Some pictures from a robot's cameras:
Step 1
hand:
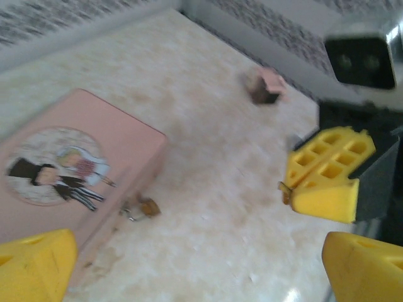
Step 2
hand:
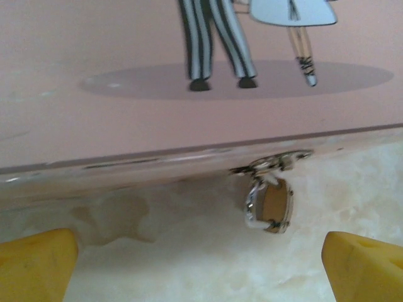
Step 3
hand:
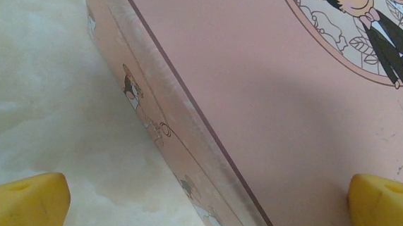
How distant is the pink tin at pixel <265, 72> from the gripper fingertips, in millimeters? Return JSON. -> {"answer_mm": 46}
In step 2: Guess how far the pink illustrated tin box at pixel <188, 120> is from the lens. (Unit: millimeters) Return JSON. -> {"answer_mm": 65}
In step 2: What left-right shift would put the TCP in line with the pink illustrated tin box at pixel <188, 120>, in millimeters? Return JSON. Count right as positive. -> {"right_mm": -3}
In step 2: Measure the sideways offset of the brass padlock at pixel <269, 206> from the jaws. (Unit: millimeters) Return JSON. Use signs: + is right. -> {"right_mm": 39}
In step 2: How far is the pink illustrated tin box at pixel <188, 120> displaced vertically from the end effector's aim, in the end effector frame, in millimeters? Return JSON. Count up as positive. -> {"up_mm": 51}
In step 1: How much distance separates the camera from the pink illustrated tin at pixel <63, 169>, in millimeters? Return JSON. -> {"answer_mm": 316}
